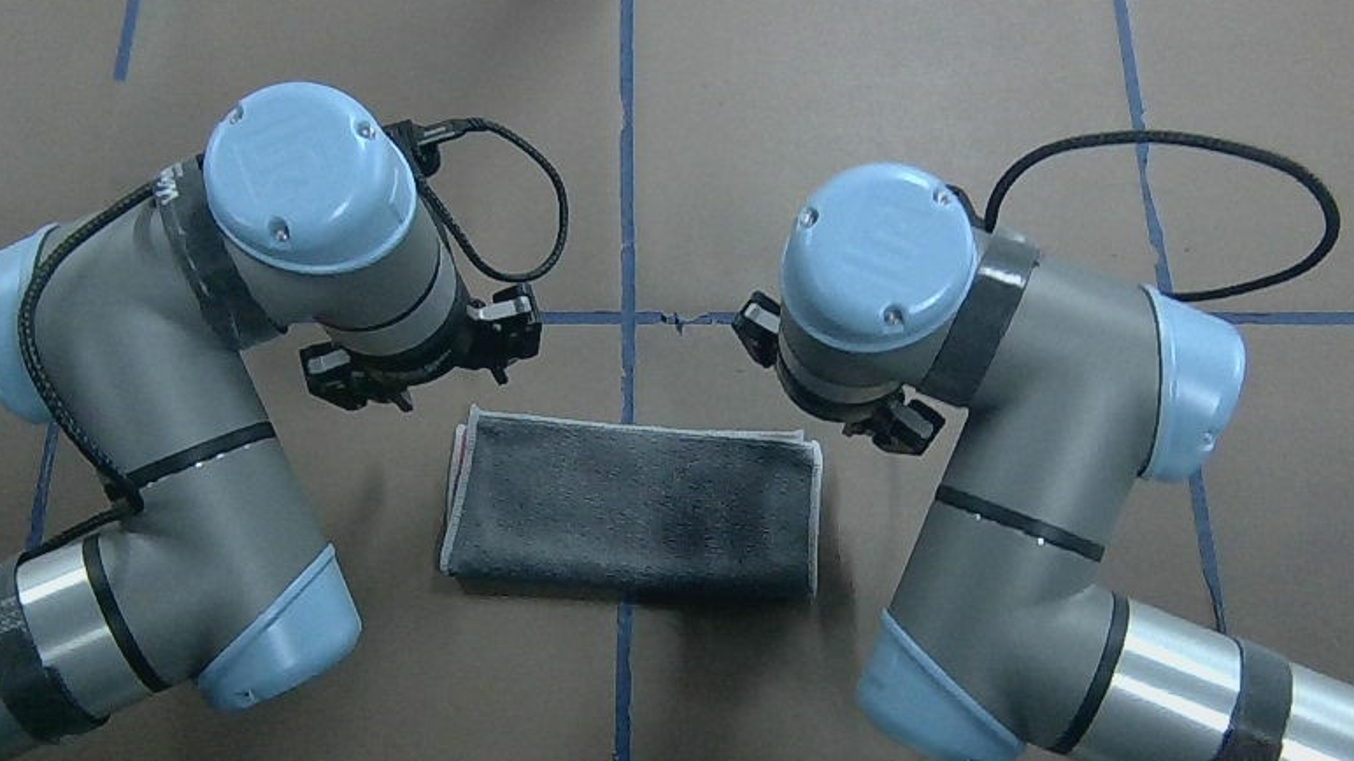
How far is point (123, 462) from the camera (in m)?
0.507
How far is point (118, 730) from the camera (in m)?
0.790
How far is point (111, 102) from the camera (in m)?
0.963
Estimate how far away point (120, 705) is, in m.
0.518
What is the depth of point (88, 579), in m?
0.503
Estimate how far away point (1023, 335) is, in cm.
50.4
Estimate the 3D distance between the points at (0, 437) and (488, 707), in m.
0.398
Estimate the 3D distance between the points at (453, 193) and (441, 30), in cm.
15.1
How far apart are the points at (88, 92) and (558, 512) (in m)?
0.518
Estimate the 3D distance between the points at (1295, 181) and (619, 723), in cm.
66.0
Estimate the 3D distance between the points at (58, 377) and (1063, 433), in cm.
41.5
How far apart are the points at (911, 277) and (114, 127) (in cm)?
71.7
